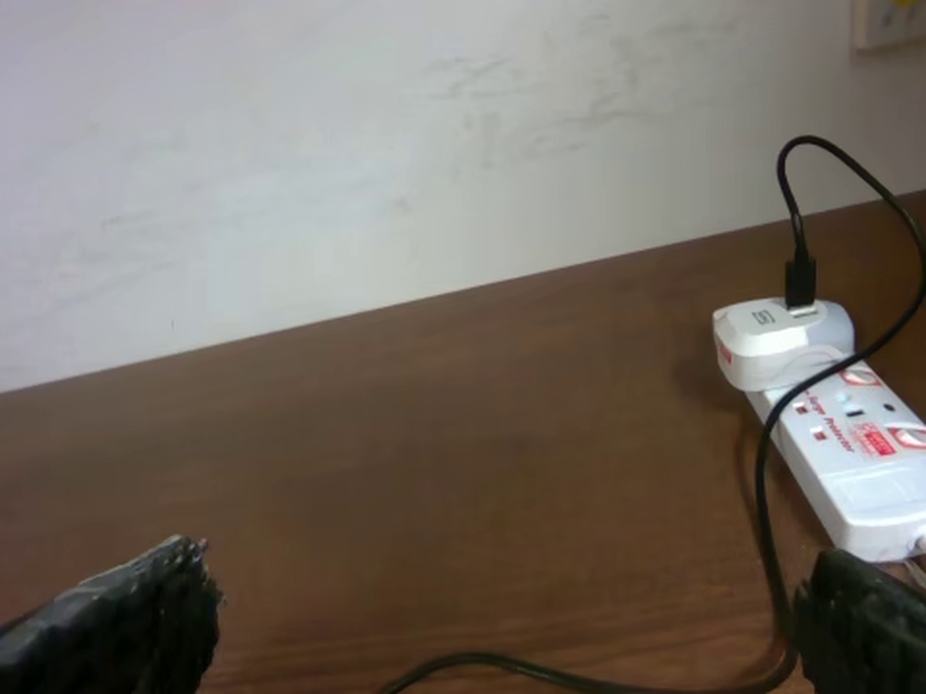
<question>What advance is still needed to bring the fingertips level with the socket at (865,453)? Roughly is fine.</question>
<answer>175 mm</answer>
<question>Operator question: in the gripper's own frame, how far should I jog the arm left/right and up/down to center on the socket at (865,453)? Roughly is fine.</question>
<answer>166 mm right, 98 mm down</answer>
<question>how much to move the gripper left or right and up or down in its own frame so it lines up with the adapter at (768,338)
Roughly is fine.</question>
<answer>139 mm right, 67 mm down</answer>
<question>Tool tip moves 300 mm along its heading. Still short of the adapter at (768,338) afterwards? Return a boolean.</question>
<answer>false</answer>
